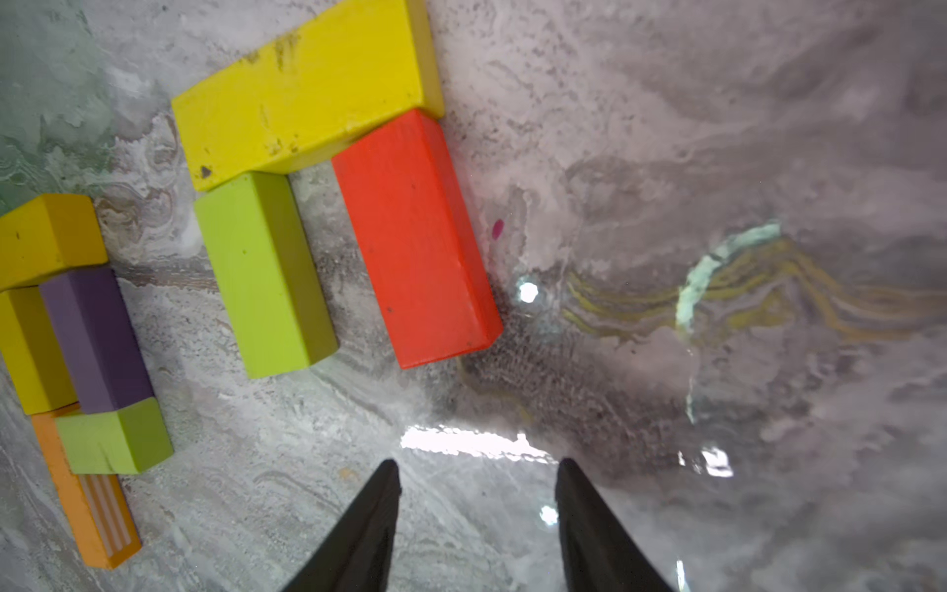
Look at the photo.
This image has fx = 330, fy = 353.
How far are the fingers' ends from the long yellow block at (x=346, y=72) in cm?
That's about 10.9 cm.
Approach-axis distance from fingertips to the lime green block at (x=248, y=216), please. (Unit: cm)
4.1 cm.
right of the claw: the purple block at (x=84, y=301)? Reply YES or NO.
NO.
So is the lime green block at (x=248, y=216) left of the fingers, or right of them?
For the lime green block at (x=248, y=216), it's left.
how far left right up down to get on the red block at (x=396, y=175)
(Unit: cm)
2.1 cm to the left and 7.4 cm up, then it's aligned.
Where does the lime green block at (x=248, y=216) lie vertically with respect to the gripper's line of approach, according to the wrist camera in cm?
Shift 6.0 cm up to line up.
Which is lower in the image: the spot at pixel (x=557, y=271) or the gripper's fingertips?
The gripper's fingertips are lower in the image.
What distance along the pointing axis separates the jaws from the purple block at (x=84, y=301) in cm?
6.5 cm forward.
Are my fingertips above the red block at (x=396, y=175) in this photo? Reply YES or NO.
NO.
